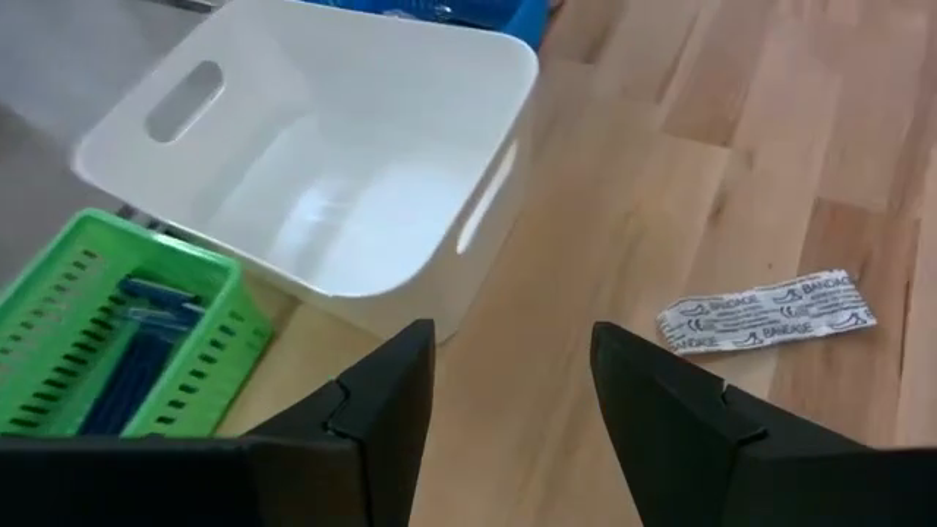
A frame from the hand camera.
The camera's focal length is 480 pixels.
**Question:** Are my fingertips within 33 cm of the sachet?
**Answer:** Yes

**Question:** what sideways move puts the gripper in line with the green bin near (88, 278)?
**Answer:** 20.9 cm left to line up with the green bin.

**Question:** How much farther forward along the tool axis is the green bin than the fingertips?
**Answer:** About 12.9 cm.

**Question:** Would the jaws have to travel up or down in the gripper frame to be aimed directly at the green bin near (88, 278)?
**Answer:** In the end effector's frame, the vertical direction toward the green bin near (88, 278) is down.

